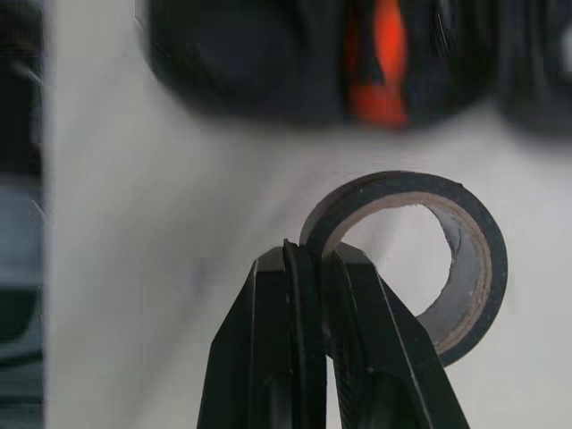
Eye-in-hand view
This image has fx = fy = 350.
How far is pixel <357, 258> from me, looking through this camera? No need to be exact. Answer: About 0.08 meters from the camera.
What depth does the camera see pixel <489, 246> at? No need to be exact. Answer: Around 0.08 meters.
Please estimate how far pixel <489, 246> lies from pixel <357, 258>. No need to be exact. Answer: Around 0.03 meters, point to point.
